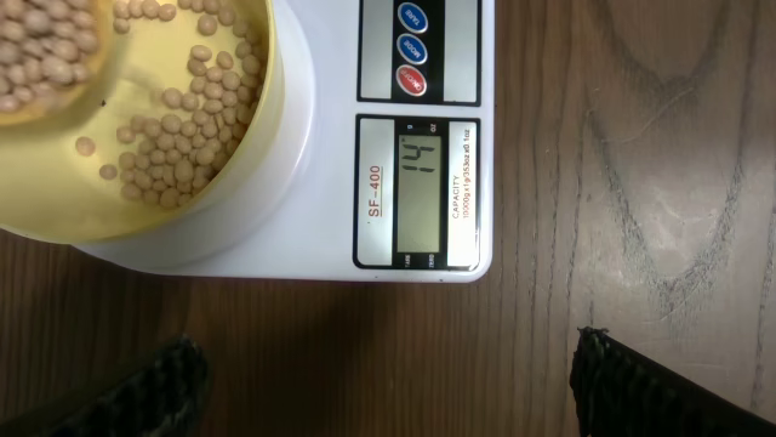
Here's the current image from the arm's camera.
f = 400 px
lateral offset of the scale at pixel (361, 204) from the gripper fingers? Answer in a sentence. -> The off-center distance of the scale from the gripper centerline is 1.2 centimeters left.
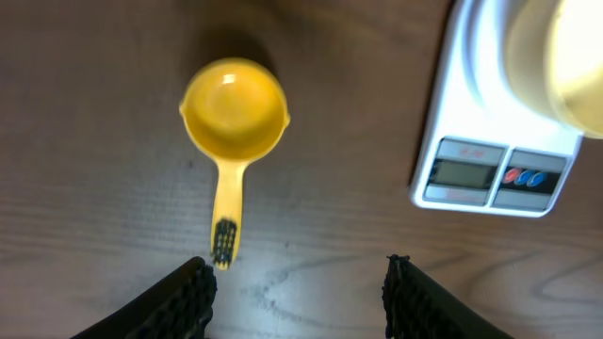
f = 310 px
lateral offset of the scale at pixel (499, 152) from the gripper fingers? Answer in a sentence. -> The off-center distance of the scale from the gripper centerline is 16.7 centimeters right.
